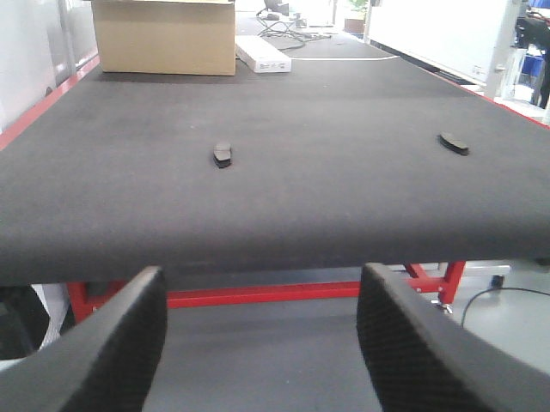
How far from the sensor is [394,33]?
79.65 inches

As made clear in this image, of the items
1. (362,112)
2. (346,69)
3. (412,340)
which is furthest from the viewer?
(346,69)

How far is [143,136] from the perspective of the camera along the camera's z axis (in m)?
0.937

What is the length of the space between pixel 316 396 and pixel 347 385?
0.107 m

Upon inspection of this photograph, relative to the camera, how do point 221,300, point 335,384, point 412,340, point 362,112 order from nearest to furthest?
1. point 412,340
2. point 362,112
3. point 335,384
4. point 221,300

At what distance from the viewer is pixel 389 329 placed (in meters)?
0.100

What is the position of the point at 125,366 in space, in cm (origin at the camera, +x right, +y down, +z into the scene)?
(-2.9, 3.7, 8.9)

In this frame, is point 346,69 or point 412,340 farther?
point 346,69

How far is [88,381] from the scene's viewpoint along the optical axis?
70mm

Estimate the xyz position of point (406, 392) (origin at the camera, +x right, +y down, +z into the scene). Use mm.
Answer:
(29, 43, 89)

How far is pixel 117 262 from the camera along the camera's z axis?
2.009 ft

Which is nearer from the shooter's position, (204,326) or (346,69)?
(204,326)

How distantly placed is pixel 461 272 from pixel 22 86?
149.2 cm

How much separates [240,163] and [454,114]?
0.667m

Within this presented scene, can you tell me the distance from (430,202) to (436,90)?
812 millimetres

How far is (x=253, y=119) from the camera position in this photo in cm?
106.2

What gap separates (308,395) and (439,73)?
1.278m

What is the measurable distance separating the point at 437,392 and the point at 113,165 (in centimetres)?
79.3

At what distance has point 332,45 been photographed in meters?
2.149

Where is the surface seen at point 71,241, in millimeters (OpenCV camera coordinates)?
(-275, 76, 604)

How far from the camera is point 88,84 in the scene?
1.313m

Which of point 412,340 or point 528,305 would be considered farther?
point 528,305

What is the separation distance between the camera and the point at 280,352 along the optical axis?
1.406 metres
